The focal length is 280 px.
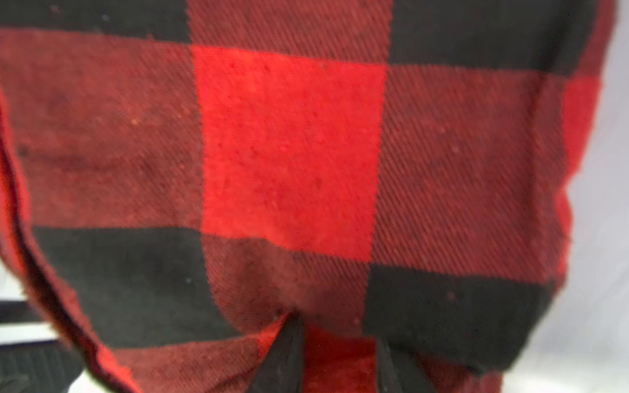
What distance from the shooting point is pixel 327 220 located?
0.240ft

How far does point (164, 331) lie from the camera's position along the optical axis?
9.4 centimetres

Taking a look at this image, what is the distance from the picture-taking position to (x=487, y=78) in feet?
0.182

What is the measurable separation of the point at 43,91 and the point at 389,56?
78mm

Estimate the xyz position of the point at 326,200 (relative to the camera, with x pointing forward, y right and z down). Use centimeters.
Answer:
(7.1, 0.3, 0.1)

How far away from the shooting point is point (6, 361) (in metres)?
0.115

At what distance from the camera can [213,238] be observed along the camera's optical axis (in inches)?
3.15

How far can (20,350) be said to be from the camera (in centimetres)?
11.7

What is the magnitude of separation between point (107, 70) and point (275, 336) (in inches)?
3.08

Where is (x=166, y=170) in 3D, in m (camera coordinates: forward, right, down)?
(0.072, -0.036, -0.006)

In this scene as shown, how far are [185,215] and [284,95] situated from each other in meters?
0.040

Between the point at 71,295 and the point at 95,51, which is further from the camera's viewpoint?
the point at 71,295

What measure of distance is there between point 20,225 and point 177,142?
0.165 ft

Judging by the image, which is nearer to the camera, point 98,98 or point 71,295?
point 98,98

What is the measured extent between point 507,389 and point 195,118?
0.125 m

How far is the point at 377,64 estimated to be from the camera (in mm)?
58

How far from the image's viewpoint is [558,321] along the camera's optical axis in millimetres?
83

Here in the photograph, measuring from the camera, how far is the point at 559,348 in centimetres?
8.5

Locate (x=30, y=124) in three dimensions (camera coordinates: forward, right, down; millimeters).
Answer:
(69, -66, -16)

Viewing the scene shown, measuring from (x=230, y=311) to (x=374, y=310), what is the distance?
42mm
